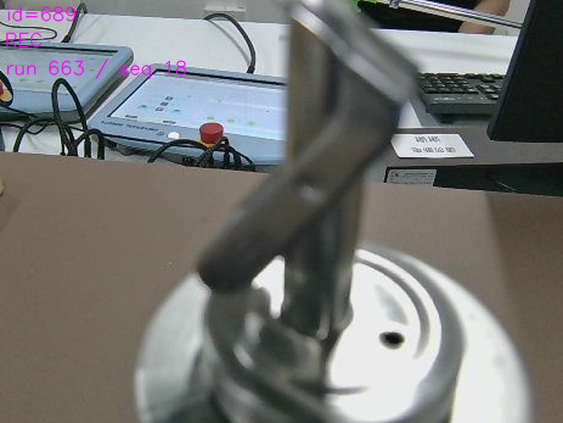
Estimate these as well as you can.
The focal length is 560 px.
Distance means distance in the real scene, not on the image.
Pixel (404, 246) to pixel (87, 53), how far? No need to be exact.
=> 0.67 m
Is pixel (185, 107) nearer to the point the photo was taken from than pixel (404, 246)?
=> no
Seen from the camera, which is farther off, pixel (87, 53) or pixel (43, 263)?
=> pixel (87, 53)
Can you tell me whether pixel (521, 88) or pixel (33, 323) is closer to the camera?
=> pixel (33, 323)
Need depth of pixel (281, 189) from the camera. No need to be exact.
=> 0.18 m
